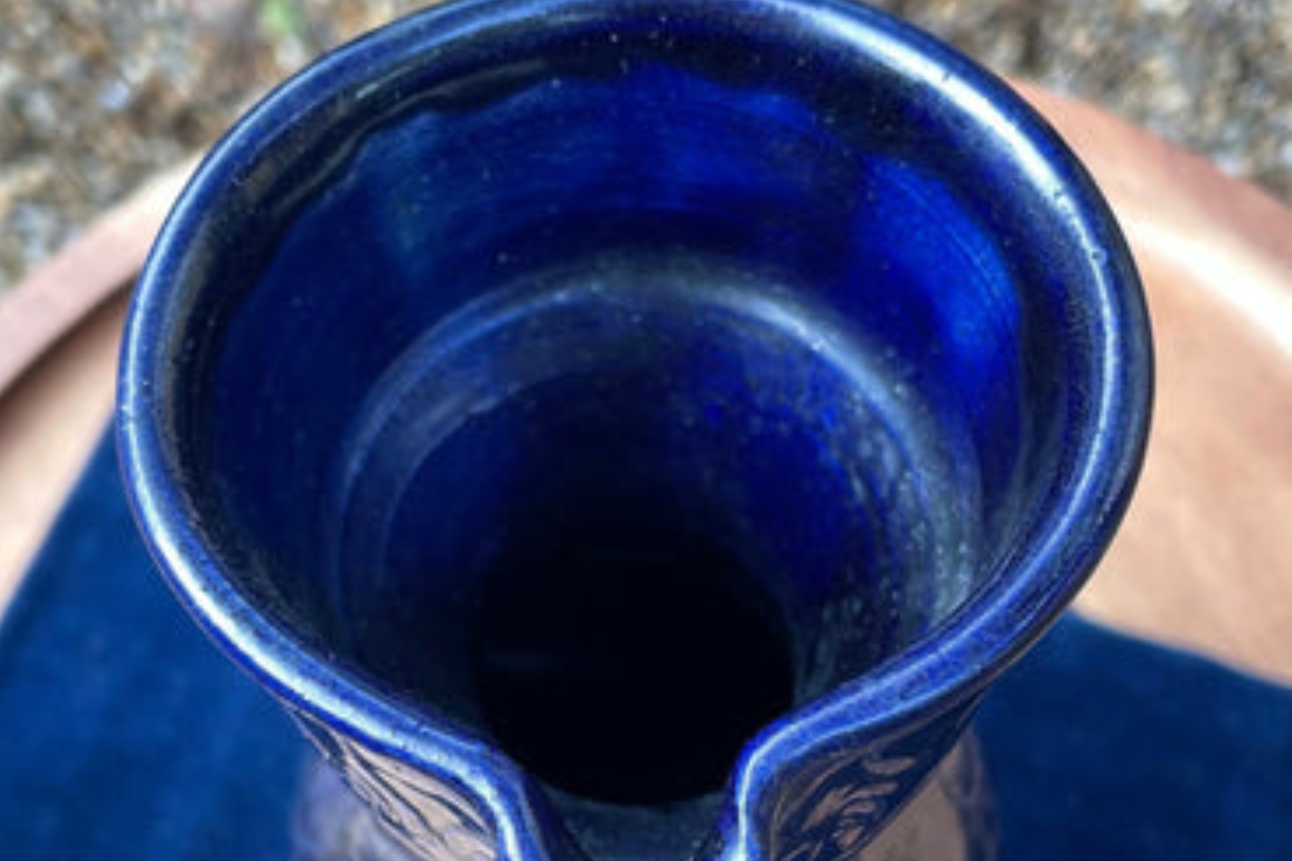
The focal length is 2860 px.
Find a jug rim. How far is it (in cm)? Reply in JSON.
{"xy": [740, 5], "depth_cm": 28.0}
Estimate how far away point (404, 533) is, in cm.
31.0
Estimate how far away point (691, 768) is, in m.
0.329
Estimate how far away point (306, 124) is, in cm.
27.8
